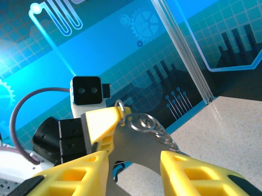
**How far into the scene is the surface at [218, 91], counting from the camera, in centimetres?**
78.7

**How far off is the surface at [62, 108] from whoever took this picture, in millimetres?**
694

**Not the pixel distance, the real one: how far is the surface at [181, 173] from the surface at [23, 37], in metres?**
0.766

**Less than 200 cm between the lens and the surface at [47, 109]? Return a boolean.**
true

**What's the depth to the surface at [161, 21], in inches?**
30.2

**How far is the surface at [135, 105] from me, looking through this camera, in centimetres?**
78.1

